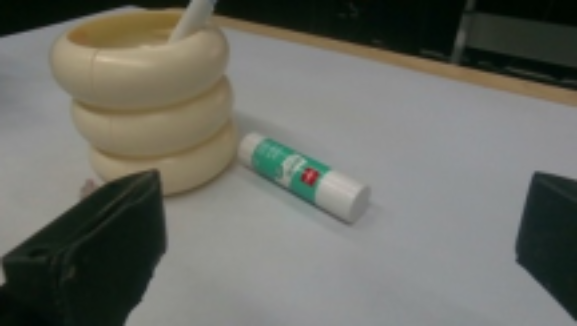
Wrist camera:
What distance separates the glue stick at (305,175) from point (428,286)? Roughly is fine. 95 mm.
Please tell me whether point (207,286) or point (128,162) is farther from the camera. Point (128,162).
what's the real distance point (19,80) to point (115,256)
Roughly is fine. 435 mm.
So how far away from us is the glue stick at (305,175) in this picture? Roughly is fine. 230 mm.
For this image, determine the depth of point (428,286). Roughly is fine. 186 mm.
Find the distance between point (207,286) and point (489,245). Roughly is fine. 162 mm.
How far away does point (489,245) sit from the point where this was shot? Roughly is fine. 206 mm.
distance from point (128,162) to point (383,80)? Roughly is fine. 277 mm.
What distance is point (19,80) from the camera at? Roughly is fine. 401 mm.
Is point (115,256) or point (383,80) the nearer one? Point (115,256).
